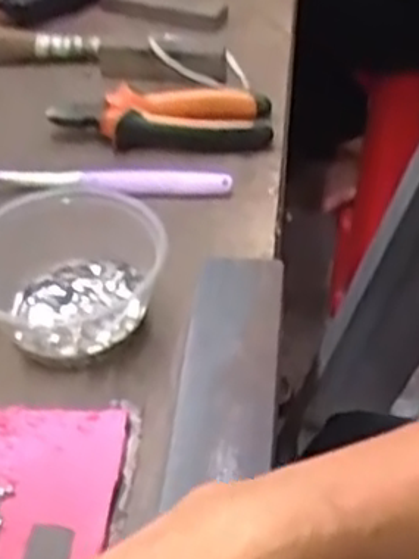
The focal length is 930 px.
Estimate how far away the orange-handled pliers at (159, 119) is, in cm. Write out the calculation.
Edge pixels: (45, 114), (270, 121)
Real span across the view ≈ 15.5 cm
Apparent span = √((270 - 45)² + (121 - 114)²) = 225 px
Distance = focal length × real span / apparent span = 930 × 15.5 / 225 = 64.1 cm
